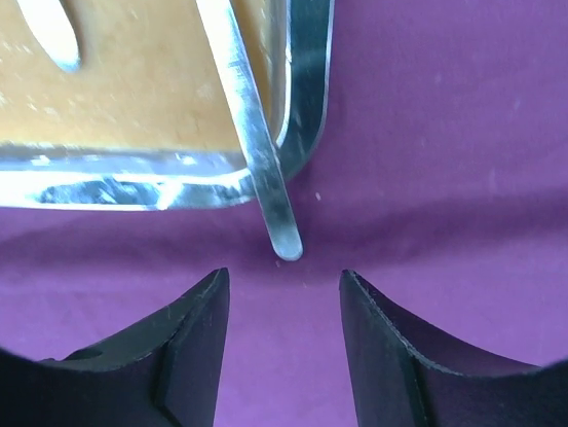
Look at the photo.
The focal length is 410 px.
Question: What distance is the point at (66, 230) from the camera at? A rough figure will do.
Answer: 17 centimeters.

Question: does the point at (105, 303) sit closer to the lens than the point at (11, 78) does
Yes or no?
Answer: No.

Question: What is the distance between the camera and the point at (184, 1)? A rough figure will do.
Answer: 12 centimeters.

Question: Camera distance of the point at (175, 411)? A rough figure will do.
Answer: 8 centimeters.

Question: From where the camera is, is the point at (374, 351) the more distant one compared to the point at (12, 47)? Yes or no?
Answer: No.

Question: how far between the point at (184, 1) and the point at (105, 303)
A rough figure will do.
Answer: 15 centimeters.

